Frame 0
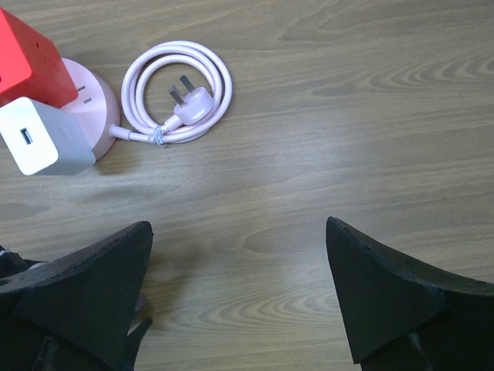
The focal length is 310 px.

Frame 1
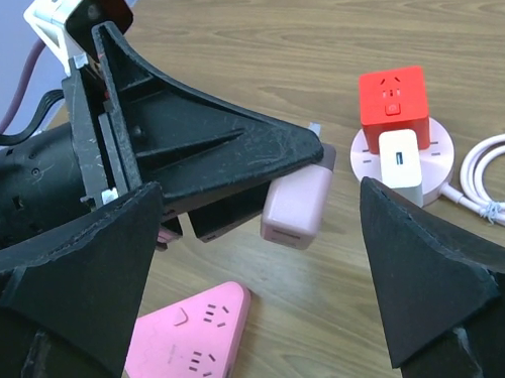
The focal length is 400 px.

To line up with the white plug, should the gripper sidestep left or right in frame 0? left
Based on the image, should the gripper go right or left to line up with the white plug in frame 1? right
